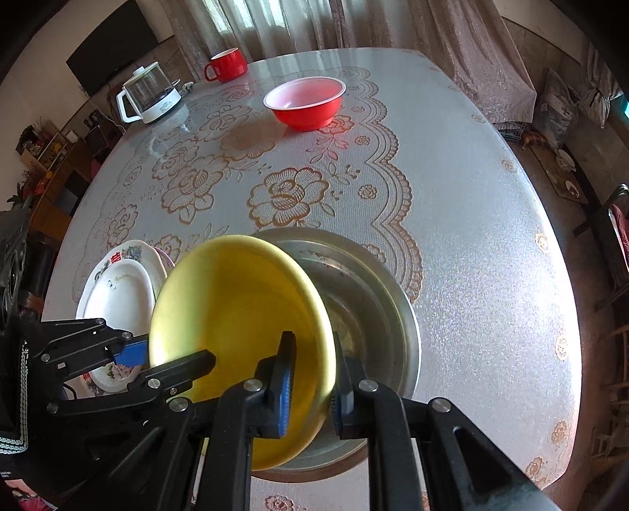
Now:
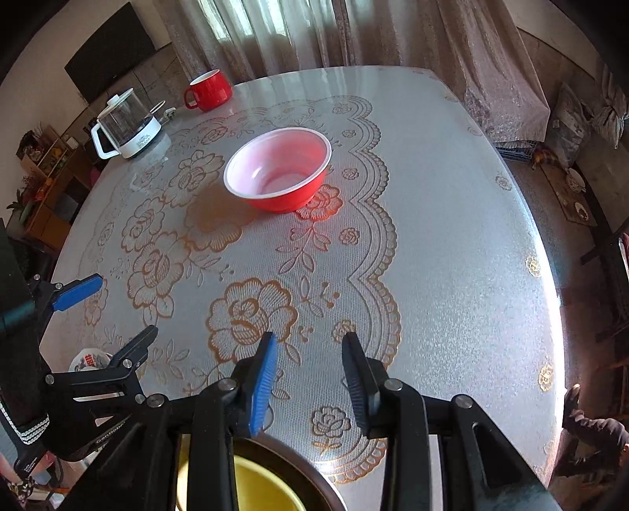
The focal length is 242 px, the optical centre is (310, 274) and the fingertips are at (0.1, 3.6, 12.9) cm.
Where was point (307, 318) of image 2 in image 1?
[337, 185]
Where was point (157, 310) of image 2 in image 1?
[195, 207]
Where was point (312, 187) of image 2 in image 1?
[332, 108]
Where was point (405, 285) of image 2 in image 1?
[409, 166]
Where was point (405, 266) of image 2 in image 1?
[407, 155]
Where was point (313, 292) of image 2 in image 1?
[340, 171]
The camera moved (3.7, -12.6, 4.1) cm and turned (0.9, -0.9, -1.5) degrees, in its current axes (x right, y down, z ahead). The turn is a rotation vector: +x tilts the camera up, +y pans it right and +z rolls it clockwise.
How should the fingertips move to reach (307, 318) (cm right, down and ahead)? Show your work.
Same point in image 1: (337, 185)
Lens distortion: small
Without the rotation = (337, 185) rotated by (-0.9, 0.9, 1.5) degrees = (343, 190)
Parallax in y = 190 - 318 = -128 px
Pixels from centre = 190 - 274 = -84 px
Depth = (focal length · move down - pixels from centre · move ahead) / parallax = (242 · (-12.6) - (-84) · 4.1) / (-128) = (-3049.2 - (-344.4)) / (-128) = -2704.8 / (-128) = 21.1 cm
Right of the camera = (x - centre x) · depth / focal length = (307 - 310) · 21.1 / 242 = -0.3 cm
Down from the camera = (y - centre y) · depth / focal length = (318 - 274) · 21.1 / 242 = 3.8 cm
From the fingertips = (right, down, depth) - fingertips = (-0.3, 3.8, 21.1) - (0.1, 3.6, 12.9) = (-0.4, 0.2, 8.2) cm
Between the fingers? no
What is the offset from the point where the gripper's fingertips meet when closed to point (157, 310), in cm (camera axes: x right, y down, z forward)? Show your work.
Same point in image 1: (195, 207)
Lens distortion: too large to triangulate
Estimated depth ≈ 23.7 cm
Right of the camera ≈ -17.7 cm
Down from the camera ≈ 4.1 cm
From the fingertips = (right, down, depth) - fingertips = (-17.7, 4.1, 23.7) - (0.1, 3.6, 12.9) = (-17.8, 0.5, 10.8) cm
Between the fingers? no
